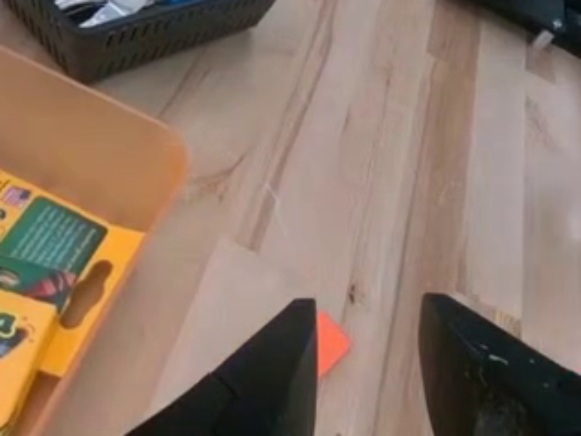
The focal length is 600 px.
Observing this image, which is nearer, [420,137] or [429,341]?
[429,341]

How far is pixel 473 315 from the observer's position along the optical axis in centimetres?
9.5

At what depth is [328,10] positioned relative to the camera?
436 mm

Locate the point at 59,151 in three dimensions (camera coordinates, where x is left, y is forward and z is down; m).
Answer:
(0.101, 0.267, -0.029)

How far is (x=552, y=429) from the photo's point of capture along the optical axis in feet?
0.194

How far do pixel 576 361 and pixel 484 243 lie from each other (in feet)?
0.283

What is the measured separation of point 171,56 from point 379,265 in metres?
0.173

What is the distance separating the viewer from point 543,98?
1.555 ft

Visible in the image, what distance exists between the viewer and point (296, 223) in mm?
323

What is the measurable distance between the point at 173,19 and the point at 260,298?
0.517 ft

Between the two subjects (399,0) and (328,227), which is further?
(399,0)

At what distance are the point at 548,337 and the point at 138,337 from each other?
23.3cm

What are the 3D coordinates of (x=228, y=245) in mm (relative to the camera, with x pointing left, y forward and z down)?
(30, 301, 14)

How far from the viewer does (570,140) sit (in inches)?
17.96

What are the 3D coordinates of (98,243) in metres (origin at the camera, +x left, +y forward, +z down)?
(0.083, 0.263, 0.011)

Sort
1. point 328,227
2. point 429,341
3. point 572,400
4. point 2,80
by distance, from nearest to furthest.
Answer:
point 572,400 < point 429,341 < point 2,80 < point 328,227

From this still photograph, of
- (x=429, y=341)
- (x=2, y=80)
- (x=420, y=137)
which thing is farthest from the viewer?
(x=420, y=137)

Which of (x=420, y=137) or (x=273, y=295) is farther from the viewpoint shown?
(x=420, y=137)

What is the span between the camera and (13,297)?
0.229m

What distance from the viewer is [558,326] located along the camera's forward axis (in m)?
0.349

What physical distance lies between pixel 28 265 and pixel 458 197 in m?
0.253

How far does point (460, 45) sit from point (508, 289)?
0.219 metres

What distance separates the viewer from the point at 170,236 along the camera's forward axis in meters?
0.293
